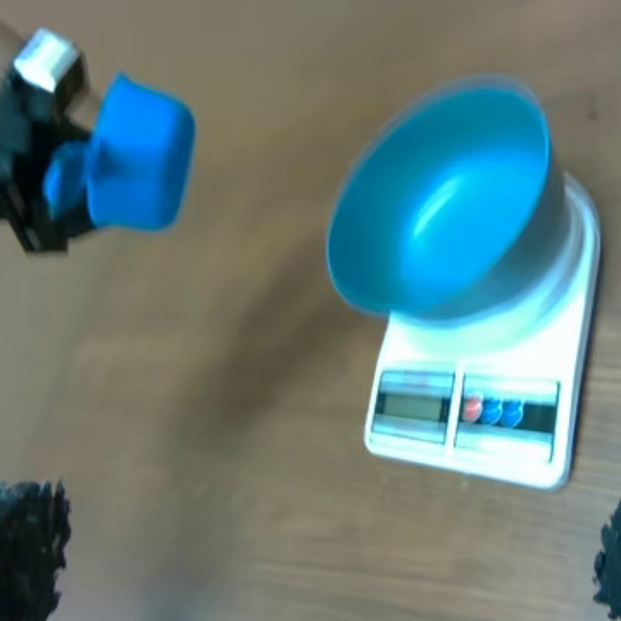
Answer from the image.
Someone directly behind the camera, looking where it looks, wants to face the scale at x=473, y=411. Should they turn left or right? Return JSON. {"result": "right"}
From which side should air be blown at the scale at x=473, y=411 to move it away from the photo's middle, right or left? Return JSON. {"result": "left"}
